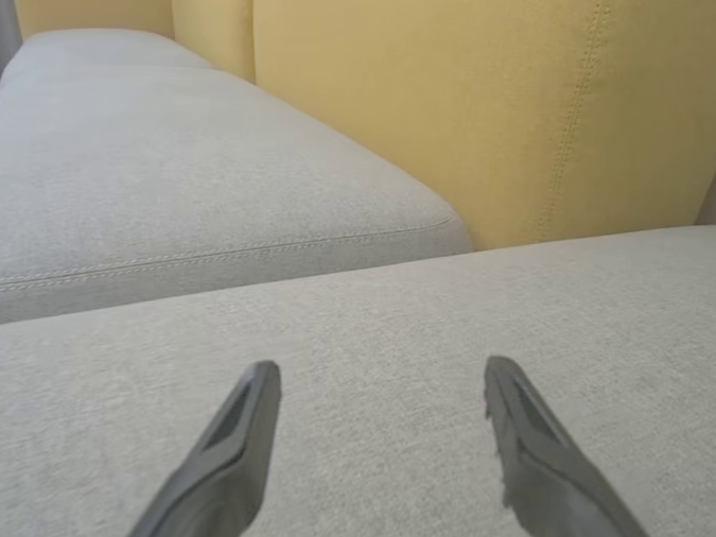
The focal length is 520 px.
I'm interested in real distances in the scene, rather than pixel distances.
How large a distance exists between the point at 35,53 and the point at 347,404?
178.4 centimetres

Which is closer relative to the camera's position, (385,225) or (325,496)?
(325,496)

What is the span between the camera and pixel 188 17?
211.4cm

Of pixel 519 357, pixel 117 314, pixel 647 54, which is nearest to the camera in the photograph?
pixel 519 357

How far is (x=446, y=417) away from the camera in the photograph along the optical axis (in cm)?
21.2

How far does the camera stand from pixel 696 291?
0.35 meters

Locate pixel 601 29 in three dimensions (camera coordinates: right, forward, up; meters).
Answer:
(0.233, 0.509, 0.228)

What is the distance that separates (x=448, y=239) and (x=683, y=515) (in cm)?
43.3

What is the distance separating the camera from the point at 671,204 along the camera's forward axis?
2.090ft

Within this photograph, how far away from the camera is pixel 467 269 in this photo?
0.38 metres

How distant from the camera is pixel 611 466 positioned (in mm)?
191

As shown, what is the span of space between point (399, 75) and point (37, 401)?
2.260 ft

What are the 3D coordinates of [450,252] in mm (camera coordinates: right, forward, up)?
(103, 581, 18)

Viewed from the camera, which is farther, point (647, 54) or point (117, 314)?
point (647, 54)

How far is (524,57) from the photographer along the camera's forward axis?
0.56 metres

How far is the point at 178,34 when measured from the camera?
7.731ft

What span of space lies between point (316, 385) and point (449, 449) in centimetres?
6.7

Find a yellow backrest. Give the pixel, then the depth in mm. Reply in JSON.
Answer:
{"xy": [507, 75], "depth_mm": 588}
